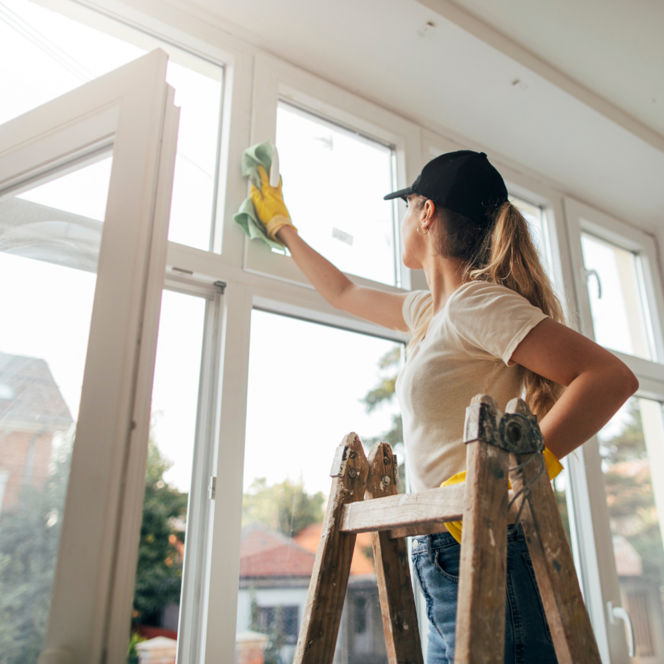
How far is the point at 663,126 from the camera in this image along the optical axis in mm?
2285

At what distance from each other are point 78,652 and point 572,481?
5.87 feet

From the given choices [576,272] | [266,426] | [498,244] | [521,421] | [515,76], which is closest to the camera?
[521,421]

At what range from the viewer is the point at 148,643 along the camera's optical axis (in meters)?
1.17

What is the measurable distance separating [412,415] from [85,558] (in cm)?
57

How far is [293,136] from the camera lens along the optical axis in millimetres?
1760

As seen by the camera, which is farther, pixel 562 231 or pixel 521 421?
pixel 562 231

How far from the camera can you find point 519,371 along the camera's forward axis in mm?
985

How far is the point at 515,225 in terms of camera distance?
1.08 metres

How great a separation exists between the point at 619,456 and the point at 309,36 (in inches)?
76.1

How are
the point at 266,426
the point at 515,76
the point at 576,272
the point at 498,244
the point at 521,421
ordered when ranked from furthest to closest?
the point at 576,272
the point at 515,76
the point at 266,426
the point at 498,244
the point at 521,421

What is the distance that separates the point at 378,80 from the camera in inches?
74.2

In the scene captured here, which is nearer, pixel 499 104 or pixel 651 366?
pixel 499 104

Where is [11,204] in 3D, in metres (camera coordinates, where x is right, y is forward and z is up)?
(-0.52, 0.92, 0.21)

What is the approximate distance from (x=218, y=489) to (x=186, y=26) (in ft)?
4.06

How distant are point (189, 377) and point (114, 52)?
2.93 feet

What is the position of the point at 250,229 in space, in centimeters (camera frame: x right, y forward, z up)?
(-20, 142, 26)

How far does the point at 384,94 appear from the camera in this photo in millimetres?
1947

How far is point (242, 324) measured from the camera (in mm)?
1399

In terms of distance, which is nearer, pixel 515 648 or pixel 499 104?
pixel 515 648

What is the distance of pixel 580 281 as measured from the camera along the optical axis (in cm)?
230

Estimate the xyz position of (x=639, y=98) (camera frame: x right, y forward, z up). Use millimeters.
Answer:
(1154, 2135, 878)

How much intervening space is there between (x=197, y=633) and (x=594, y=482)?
57.5 inches
